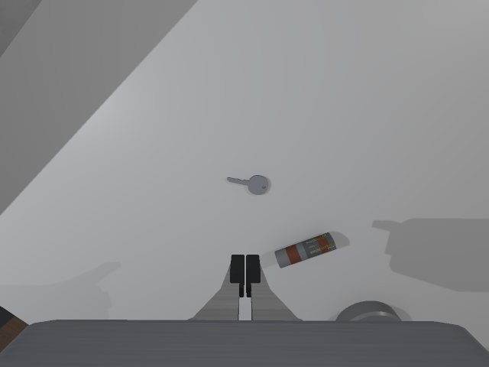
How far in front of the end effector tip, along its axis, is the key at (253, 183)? About 11.9 cm.
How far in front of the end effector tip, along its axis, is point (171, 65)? About 12.4 cm.
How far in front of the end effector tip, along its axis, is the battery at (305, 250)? About 10.1 cm.
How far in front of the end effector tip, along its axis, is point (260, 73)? About 12.4 cm.
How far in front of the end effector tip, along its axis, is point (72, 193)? About 12.3 cm.
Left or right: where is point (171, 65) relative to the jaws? Left, I think.
